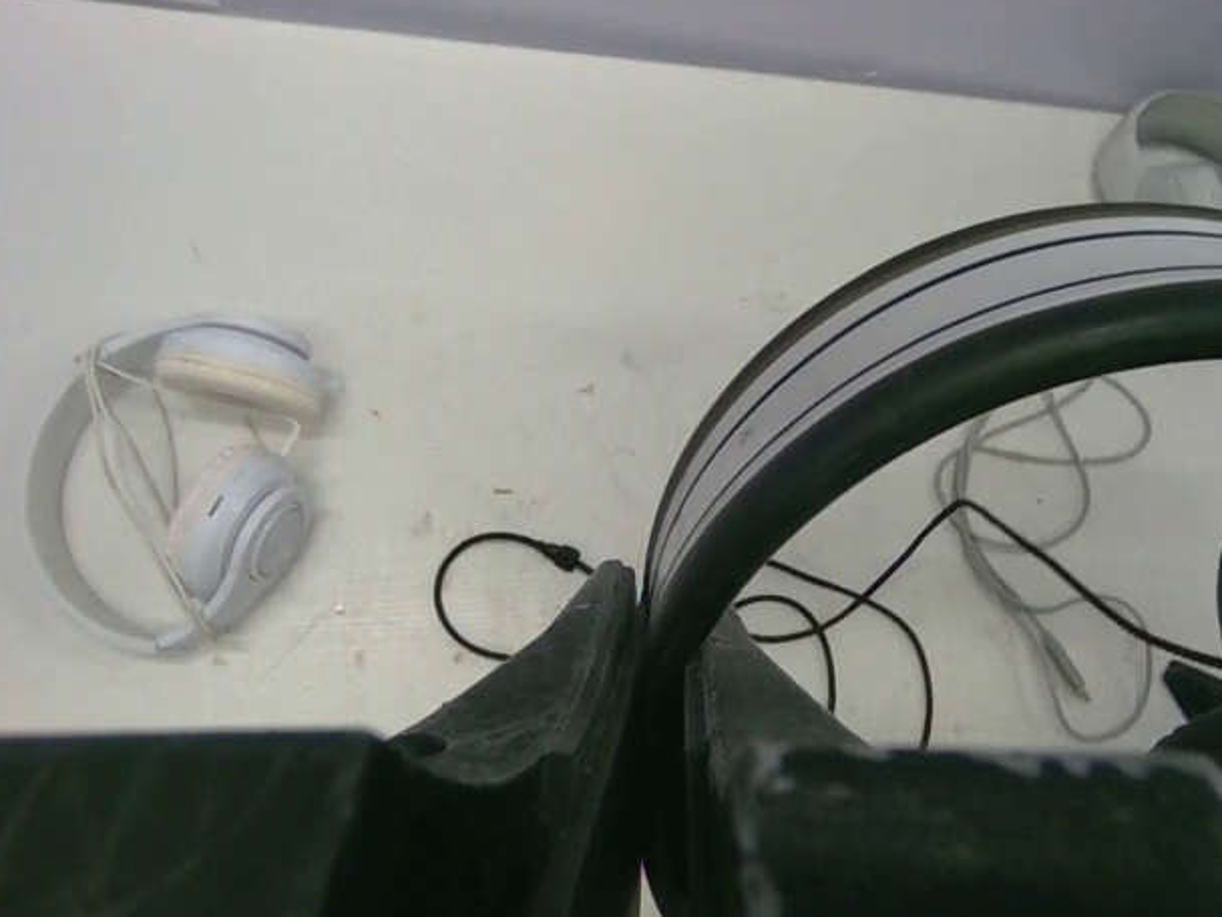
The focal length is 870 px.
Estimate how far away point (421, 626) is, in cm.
54.0
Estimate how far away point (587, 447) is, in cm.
59.4
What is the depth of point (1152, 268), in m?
0.084
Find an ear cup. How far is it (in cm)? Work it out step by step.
Pixel: (218, 362)
Opposite edges: (234, 401), (251, 335)
Span in the image = sqrt((251 - 234)^2 + (401 - 335)^2) = 68 px
Real span ≈ 3.9 cm
Distance = focal length * real span / span in the image = 870 * 3.9 / 68 = 49.9 cm
